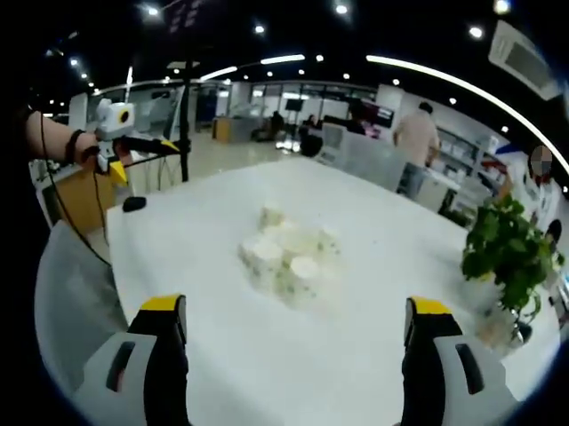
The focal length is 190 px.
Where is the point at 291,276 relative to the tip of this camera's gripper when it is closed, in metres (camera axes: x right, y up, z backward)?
(-0.016, -0.039, -0.159)

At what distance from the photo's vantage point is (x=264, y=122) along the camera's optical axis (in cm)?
495.6

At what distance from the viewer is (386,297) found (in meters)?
0.348

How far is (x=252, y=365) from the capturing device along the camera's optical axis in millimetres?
205

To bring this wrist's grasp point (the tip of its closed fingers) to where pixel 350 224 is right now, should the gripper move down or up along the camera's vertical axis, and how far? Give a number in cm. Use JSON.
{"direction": "up", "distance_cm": 3.0}

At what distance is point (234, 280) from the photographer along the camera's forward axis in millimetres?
339

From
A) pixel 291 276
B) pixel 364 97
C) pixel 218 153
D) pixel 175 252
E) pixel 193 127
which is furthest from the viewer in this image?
pixel 193 127

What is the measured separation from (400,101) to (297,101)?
9.190ft

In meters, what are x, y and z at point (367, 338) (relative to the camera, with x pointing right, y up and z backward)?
(0.129, -0.215, -0.263)

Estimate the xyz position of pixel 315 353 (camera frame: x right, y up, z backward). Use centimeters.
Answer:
(3.3, -21.4, -23.6)

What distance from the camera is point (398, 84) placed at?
3510 millimetres

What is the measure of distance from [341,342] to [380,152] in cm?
106.7

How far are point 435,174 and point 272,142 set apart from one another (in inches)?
174.84

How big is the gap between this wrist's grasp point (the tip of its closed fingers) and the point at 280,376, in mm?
188

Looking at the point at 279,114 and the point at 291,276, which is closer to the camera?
the point at 291,276

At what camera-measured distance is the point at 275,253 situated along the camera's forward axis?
313 millimetres

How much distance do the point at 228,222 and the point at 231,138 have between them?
16.266 ft

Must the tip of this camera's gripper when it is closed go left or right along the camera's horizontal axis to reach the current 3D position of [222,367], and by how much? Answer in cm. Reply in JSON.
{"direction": "left", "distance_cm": 11.3}

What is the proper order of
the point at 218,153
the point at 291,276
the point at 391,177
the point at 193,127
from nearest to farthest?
1. the point at 291,276
2. the point at 391,177
3. the point at 218,153
4. the point at 193,127

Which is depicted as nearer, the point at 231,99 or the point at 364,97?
the point at 364,97

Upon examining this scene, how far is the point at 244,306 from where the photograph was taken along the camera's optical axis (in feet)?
0.965

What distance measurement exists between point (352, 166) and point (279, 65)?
5330 mm

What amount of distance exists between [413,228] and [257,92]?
6.433m

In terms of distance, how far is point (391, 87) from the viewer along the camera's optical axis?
3721 mm

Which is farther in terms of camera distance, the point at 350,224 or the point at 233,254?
the point at 350,224

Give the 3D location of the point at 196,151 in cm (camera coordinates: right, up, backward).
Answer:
(-240.0, 161.2, -403.1)

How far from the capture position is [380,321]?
29.5 cm
